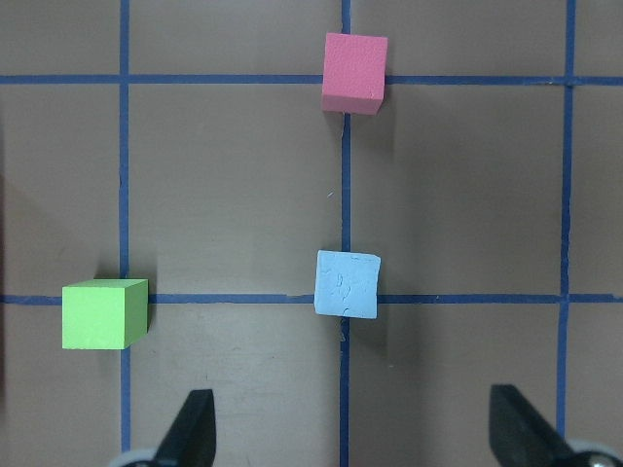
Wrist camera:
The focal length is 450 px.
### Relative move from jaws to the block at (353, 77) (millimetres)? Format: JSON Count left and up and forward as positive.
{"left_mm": -23, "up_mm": 176, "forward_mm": 290}

